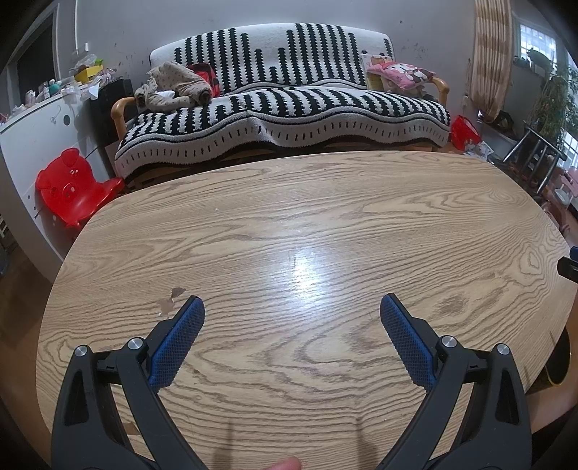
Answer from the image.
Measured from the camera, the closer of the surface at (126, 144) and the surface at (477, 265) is the surface at (477, 265).
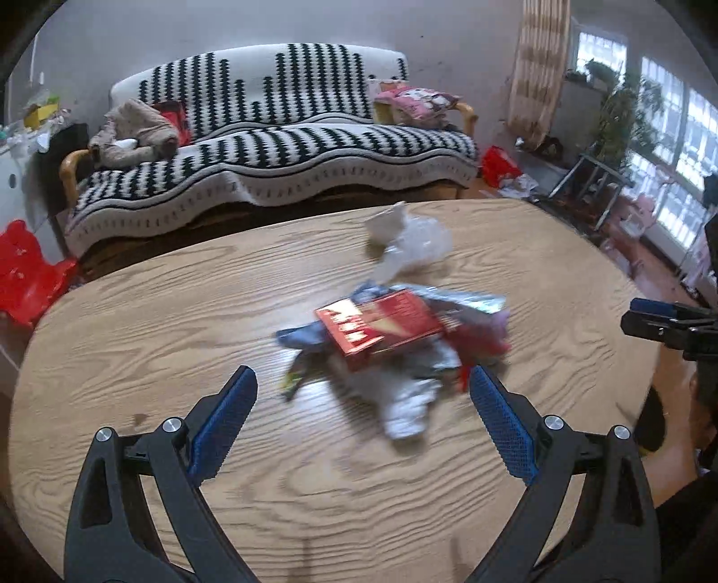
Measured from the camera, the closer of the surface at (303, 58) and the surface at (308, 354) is the surface at (308, 354).
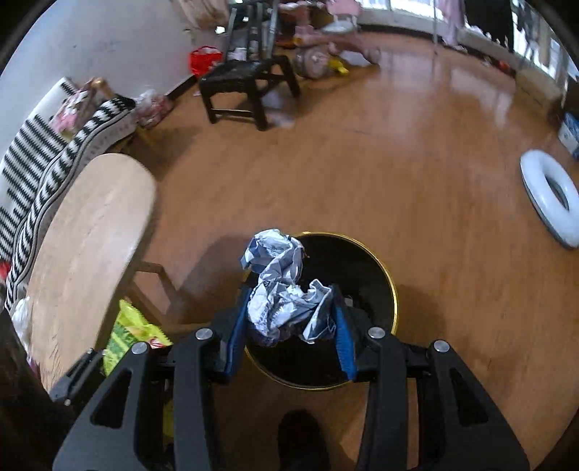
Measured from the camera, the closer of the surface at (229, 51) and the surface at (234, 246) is the surface at (234, 246).
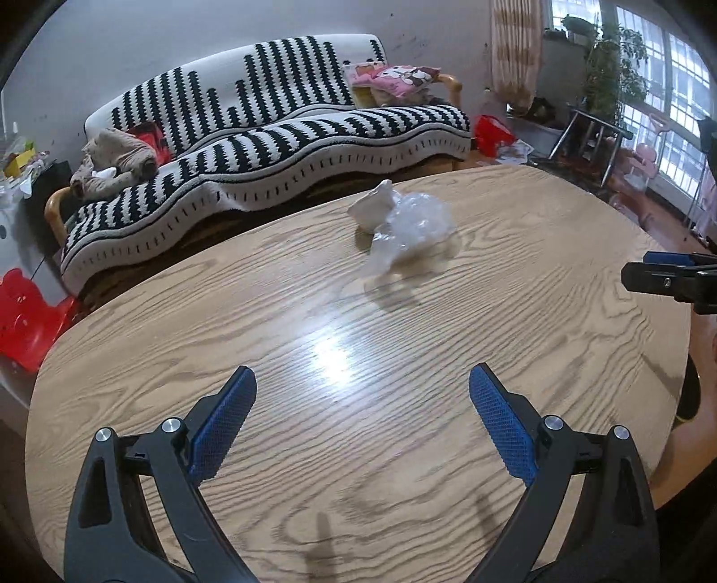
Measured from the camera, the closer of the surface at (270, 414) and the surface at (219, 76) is the surface at (270, 414).
